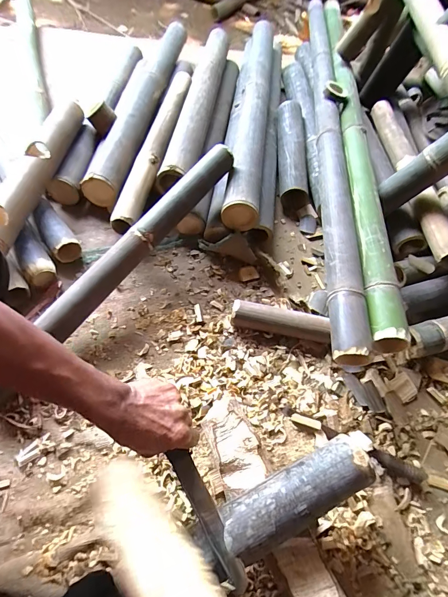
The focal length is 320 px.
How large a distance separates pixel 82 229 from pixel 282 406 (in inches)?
23.76

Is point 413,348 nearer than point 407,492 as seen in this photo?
No

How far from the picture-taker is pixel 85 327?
2.105 feet

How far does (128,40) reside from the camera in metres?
1.373

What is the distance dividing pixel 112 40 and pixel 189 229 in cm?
121.2

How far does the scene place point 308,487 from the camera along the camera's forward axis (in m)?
0.420

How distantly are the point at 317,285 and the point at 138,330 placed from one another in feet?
1.345

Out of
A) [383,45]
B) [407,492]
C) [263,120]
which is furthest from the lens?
[383,45]

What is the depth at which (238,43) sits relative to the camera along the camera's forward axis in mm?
1784

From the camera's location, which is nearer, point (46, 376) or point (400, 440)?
point (46, 376)

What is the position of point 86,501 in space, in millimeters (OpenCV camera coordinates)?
(-214, 315, 496)

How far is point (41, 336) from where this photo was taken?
0.348 metres

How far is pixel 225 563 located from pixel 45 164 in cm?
82.8

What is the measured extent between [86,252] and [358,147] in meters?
0.711

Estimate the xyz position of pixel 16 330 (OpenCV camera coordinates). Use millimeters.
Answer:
(-214, 33, 329)

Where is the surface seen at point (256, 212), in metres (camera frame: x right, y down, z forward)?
(0.071, -0.184, 0.685)

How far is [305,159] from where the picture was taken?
847mm

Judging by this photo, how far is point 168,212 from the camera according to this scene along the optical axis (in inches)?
24.68

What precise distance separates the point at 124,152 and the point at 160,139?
11.1 centimetres

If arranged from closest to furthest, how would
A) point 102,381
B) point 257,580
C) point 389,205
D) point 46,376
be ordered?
1. point 46,376
2. point 102,381
3. point 257,580
4. point 389,205

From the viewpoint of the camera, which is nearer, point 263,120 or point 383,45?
point 263,120

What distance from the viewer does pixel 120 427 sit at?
0.384m

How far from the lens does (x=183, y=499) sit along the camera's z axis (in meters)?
0.498
